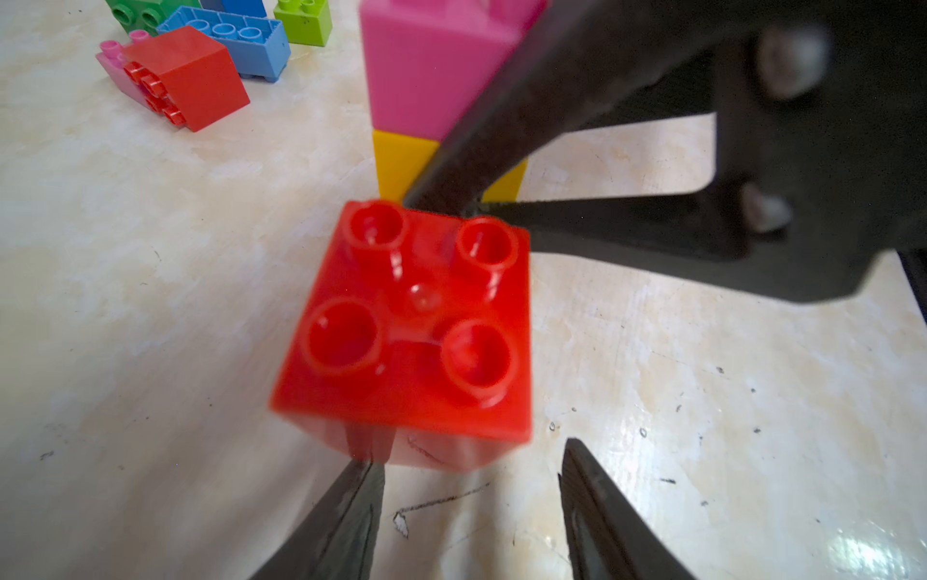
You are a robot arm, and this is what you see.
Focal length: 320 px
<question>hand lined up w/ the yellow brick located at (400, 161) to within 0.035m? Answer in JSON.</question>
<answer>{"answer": false}</answer>
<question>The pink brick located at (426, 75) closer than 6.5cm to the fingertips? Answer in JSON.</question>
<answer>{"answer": false}</answer>
